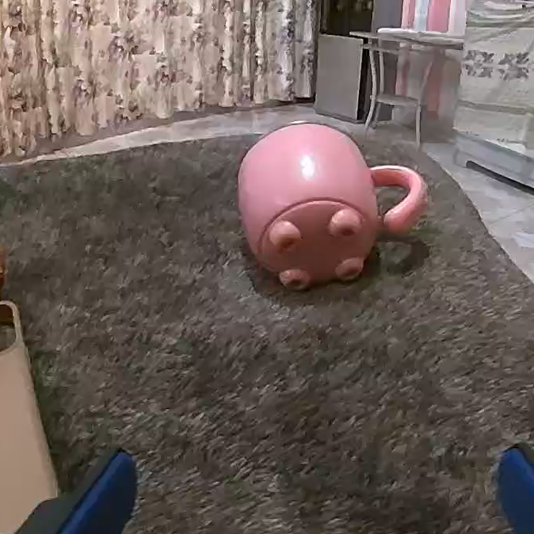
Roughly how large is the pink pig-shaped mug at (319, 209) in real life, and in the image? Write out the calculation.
True span ~ 8.4 cm
Edge pixels: (282, 282), (354, 144)
Span in the image = sqrt((354 - 282)**2 + (282 - 144)**2) = 156 px
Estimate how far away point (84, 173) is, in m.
0.362
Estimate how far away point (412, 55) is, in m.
2.306
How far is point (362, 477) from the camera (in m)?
0.162
